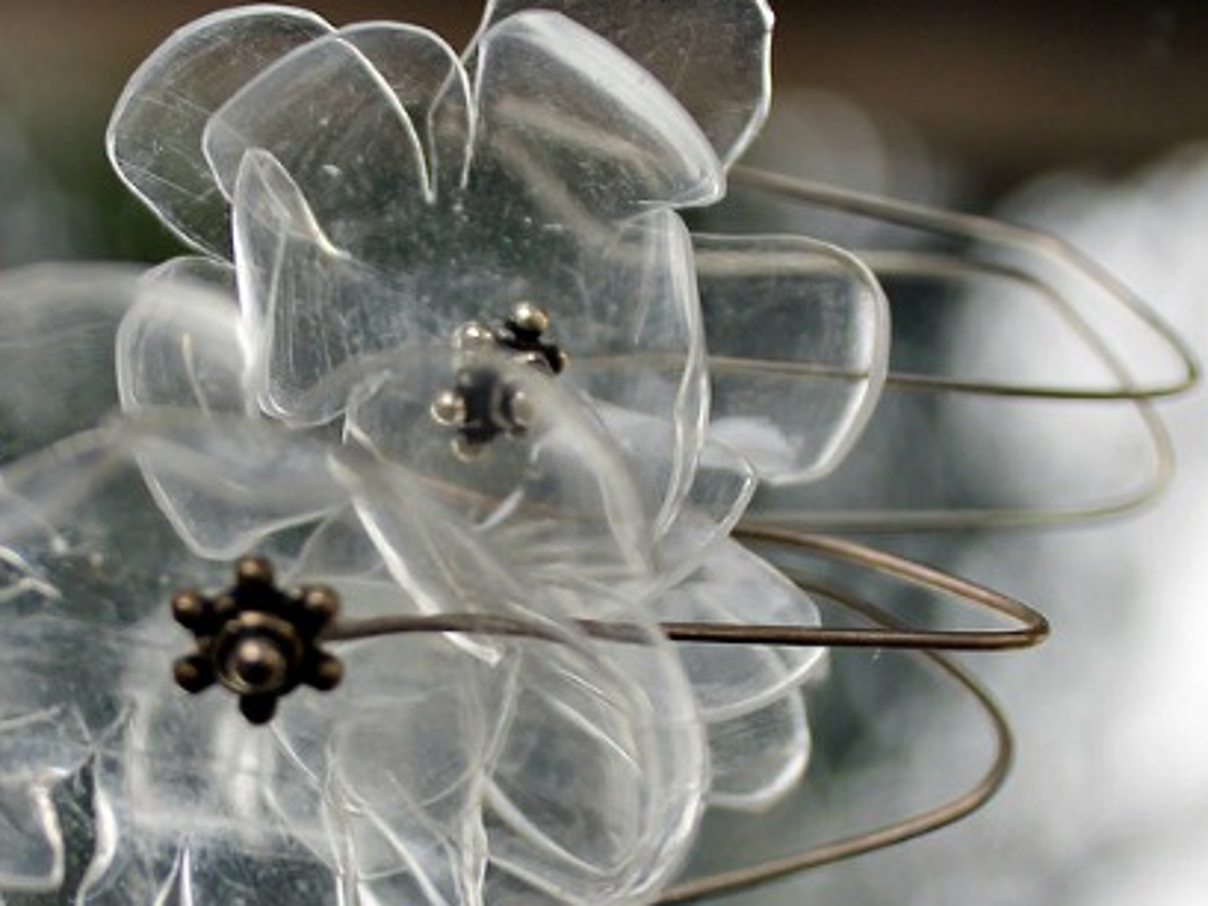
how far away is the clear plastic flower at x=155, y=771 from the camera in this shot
Looks like 0.146 metres.

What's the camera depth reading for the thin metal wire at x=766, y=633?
It's 0.152 metres away.

